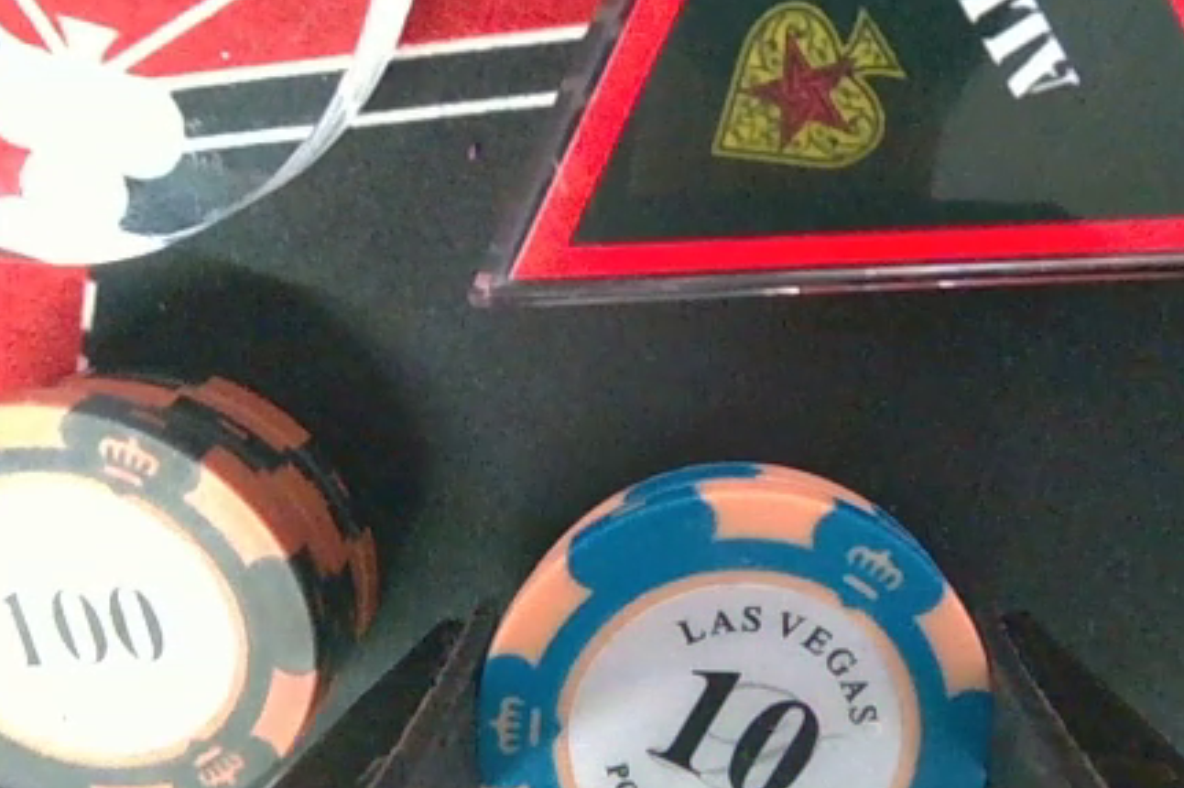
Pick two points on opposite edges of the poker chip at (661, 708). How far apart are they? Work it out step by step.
Actual size ~ 3.4 cm
Edge pixels: (482, 708), (990, 708)
Size in the image = 990 - 482 = 508 px
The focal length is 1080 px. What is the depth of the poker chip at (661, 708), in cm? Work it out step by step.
Distance = focal length * actual size / size in the image = 1080 * 3.4 / 508 = 7.2 cm
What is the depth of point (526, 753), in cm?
8.1
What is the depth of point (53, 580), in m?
0.086
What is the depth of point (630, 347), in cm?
9.4
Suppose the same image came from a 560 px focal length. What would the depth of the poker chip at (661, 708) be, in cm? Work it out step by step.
Distance = focal length * actual size / size in the image = 560 * 3.4 / 508 = 3.7 cm
